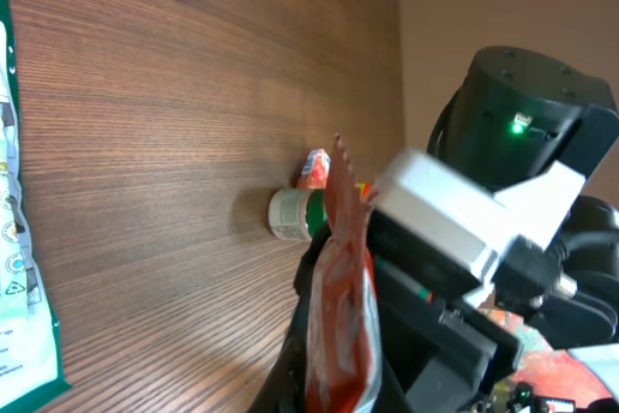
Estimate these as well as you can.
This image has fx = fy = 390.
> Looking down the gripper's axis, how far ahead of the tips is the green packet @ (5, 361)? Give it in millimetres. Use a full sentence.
In the gripper's forward direction, the gap from the tips to the green packet @ (5, 361) measures 106 mm.
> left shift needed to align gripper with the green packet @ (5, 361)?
Yes
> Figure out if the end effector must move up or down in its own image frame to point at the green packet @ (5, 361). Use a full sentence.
Judging by the wrist camera, the tool tip reaches alignment with the green packet @ (5, 361) by moving down.
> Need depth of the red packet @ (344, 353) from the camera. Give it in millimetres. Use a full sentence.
The red packet @ (344, 353) sits 72 mm from the camera.
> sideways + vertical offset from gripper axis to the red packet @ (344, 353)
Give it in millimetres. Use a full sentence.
To center the red packet @ (344, 353) on the tool axis, the gripper moves 3 mm to the right and 18 mm up.
